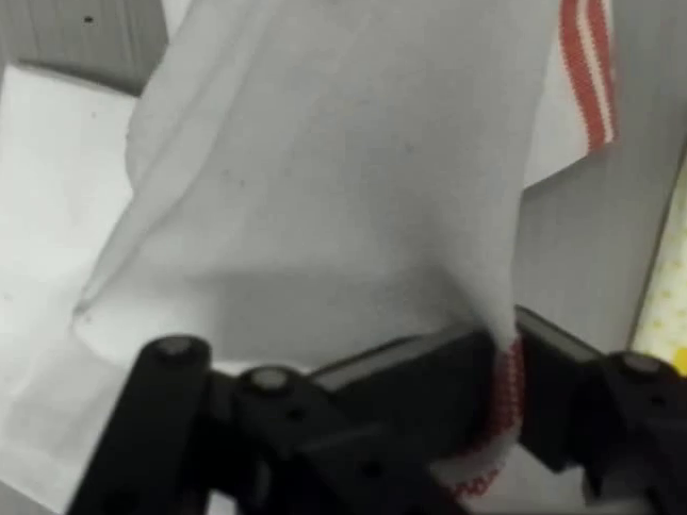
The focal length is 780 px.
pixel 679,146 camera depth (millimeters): 427
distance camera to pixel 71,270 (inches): 12
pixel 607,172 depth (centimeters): 41
